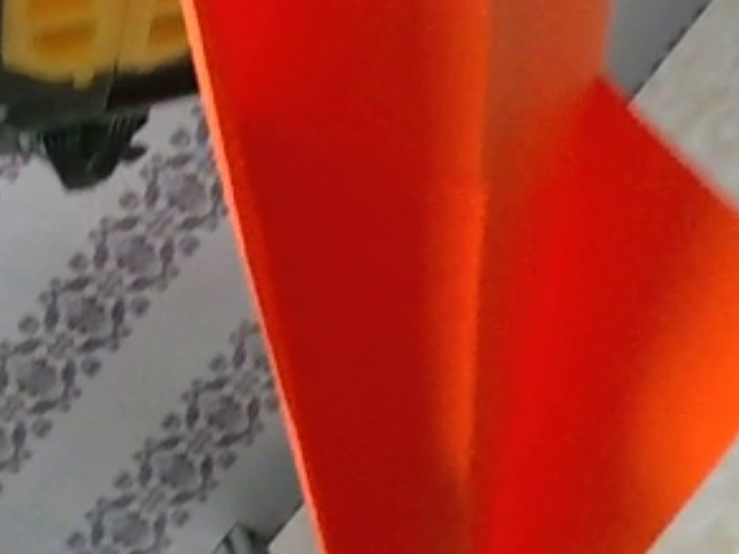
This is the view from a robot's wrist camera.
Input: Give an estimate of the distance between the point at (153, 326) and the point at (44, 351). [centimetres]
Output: approximately 8.1 cm
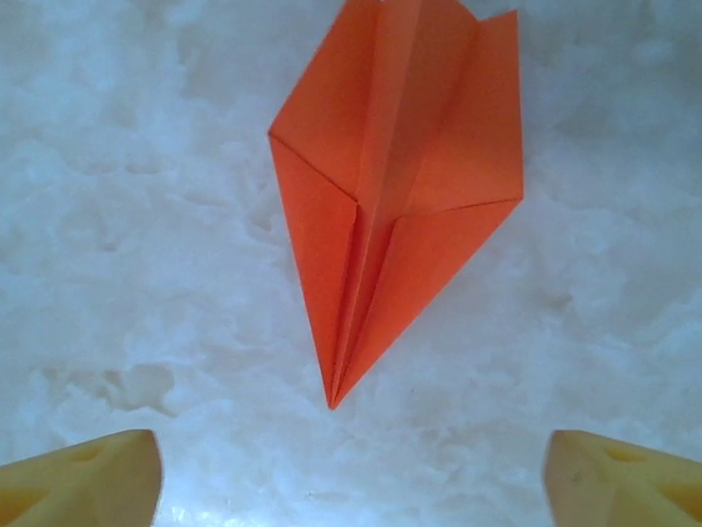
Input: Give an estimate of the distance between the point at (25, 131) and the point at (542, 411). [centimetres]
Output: approximately 31.3 cm
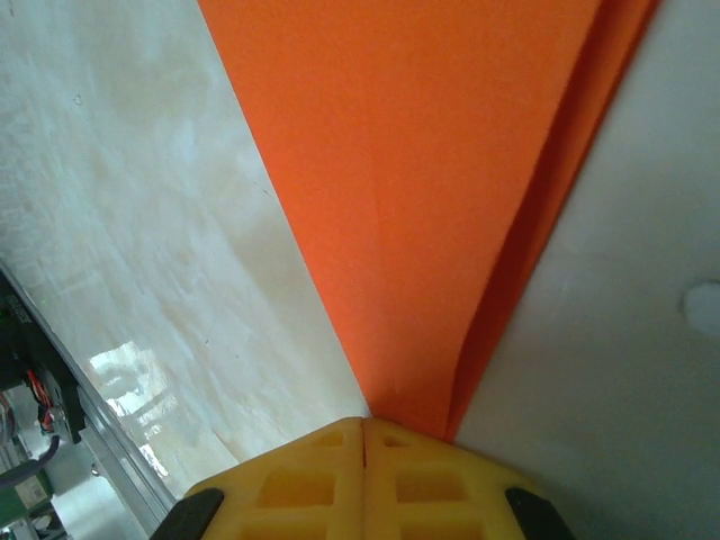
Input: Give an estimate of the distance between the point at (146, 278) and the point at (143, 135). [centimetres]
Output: approximately 5.2 cm
